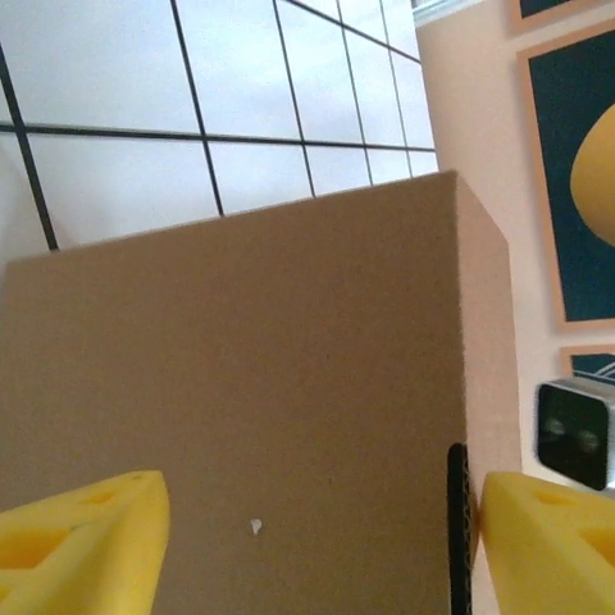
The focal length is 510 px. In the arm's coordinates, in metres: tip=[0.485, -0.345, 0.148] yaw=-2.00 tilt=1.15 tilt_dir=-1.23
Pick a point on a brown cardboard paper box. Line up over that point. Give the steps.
Brown cardboard paper box: at (295, 358)
Going straight down, the gripper lands at: (4, 467)
Gap right in the picture ≈ 0.006 m
Gap up in the picture ≈ 0.027 m
Picture right, in the arm's axes = (cos(yaw), sin(yaw)) = (cos(-2.00), sin(-2.00)) = (-0.416, -0.909)
Picture up, in the arm's axes = (-sin(yaw), cos(yaw)) = (0.909, -0.416)
Move = gap right × picture right + gap up × picture up = 0.006 × (-0.416, -0.909) + 0.027 × (0.909, -0.416) = (0.022, -0.017) m
Goal = tip + move = (0.485, -0.345) + (0.022, -0.017) = (0.507, -0.362) m
Length of the move = √(0.022² + (-0.017)²) = 0.028 m
Lined up before moving (within 0.02 m)? 0.028 ≥ 0.02, so no
